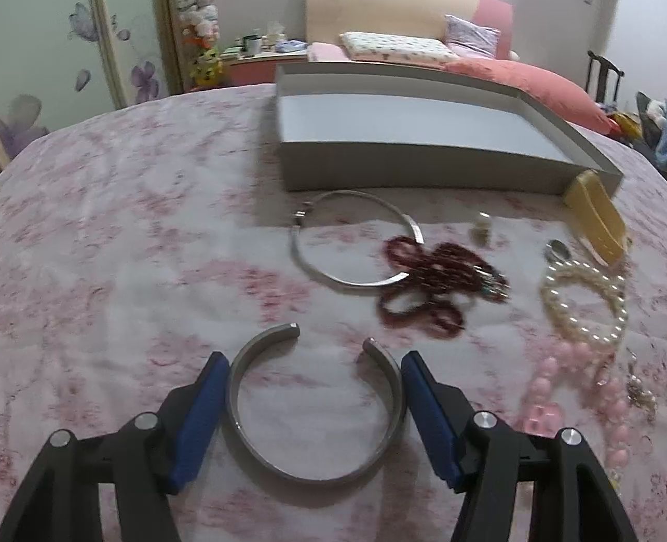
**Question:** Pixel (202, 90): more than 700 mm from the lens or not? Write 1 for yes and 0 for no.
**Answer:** 1

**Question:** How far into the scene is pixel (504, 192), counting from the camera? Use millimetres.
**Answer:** Maybe 209 mm.

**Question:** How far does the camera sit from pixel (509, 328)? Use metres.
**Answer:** The camera is 0.137 m from pixel (509, 328).

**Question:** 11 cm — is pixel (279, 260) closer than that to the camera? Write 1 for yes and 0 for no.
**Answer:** 0

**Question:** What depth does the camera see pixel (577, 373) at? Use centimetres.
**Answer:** I'd say 12.1 cm.

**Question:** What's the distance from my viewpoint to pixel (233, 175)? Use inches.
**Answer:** Approximately 8.0 in.

